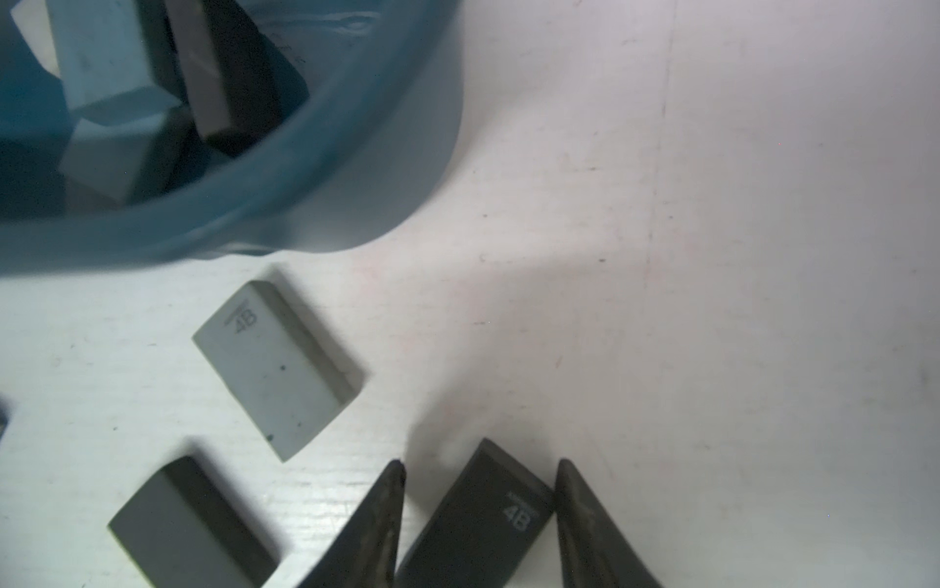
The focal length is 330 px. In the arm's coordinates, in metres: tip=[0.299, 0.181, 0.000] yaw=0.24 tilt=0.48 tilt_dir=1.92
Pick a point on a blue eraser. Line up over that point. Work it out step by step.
Blue eraser: at (122, 84)
Where the gripper would land: (475, 480)
Offset right in the image: about -0.085 m
Offset up in the image: about 0.097 m
Image right, in the arm's axes = (cos(yaw), sin(yaw)) = (cos(0.24), sin(0.24)) = (0.971, 0.238)
Image up, in the arm's axes = (-sin(yaw), cos(yaw)) = (-0.238, 0.971)
Move = offset right * image right + offset up * image up = -0.085 * (0.971, 0.238) + 0.097 * (-0.238, 0.971) = (-0.106, 0.074) m
Target = tip + move = (0.299, 0.181) + (-0.106, 0.074) = (0.193, 0.255) m
Distance to move = sqrt((-0.106)^2 + 0.074^2) = 0.129 m
Lined up already (within 0.02 m)? 0.129 >= 0.02, so no
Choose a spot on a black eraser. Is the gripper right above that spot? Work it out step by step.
Black eraser: at (491, 515)
Where the gripper would land: (475, 480)
Offset right in the image: about 0.005 m
Offset up in the image: about -0.002 m
Image right, in the arm's axes = (cos(yaw), sin(yaw)) = (cos(0.24), sin(0.24)) = (0.971, 0.238)
Image up, in the arm's axes = (-sin(yaw), cos(yaw)) = (-0.238, 0.971)
Move = offset right * image right + offset up * image up = 0.005 * (0.971, 0.238) + (-0.002) * (-0.238, 0.971) = (0.005, -0.001) m
Target = tip + move = (0.299, 0.181) + (0.005, -0.001) = (0.304, 0.180) m
Distance to move = sqrt(0.005^2 + (-0.001)^2) = 0.005 m
Lined up (within 0.02 m)? 0.005 < 0.02, so yes
